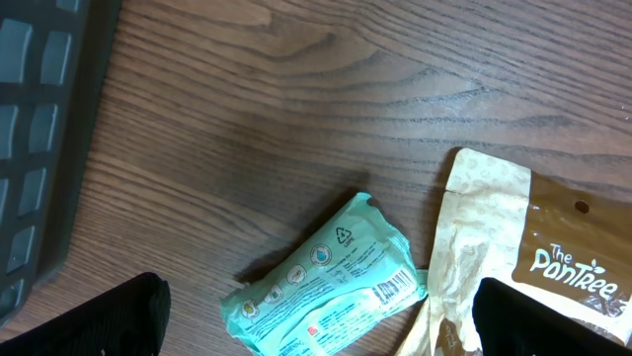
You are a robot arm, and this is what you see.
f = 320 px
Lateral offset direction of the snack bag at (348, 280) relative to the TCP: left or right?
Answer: Right
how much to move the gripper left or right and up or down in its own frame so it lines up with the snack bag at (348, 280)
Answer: 19 millimetres to the right; 67 millimetres down
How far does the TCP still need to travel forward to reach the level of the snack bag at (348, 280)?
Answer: Around 75 millimetres
